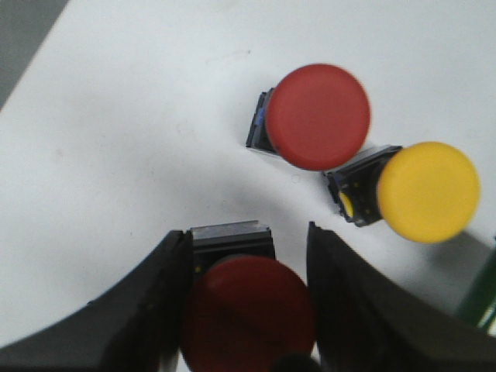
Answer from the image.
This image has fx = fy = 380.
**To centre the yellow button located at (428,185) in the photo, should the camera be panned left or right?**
right

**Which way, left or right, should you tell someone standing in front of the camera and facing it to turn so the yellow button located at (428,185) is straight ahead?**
left

